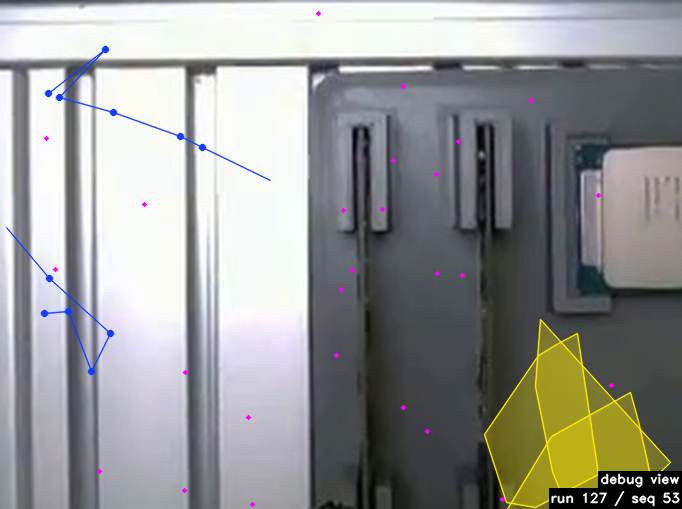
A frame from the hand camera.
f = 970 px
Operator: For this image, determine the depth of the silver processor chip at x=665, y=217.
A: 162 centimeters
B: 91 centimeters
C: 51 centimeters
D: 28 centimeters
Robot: D
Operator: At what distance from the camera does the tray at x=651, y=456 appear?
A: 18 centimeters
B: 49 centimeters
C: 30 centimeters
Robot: C
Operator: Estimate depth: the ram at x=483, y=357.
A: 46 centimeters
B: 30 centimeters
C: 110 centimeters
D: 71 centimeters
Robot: B
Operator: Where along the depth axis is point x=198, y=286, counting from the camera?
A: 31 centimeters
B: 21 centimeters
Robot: A
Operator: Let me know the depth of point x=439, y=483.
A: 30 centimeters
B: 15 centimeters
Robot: A
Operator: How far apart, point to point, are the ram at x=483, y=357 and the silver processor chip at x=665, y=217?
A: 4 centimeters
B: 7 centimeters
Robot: B
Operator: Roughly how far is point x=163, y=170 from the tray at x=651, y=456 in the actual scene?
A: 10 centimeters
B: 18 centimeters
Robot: B
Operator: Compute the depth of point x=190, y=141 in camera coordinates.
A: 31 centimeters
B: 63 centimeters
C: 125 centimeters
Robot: A
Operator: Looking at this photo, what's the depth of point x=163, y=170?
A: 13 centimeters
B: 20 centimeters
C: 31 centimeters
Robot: C
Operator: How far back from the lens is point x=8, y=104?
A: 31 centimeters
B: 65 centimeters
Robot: A
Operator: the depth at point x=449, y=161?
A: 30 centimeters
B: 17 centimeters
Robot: A
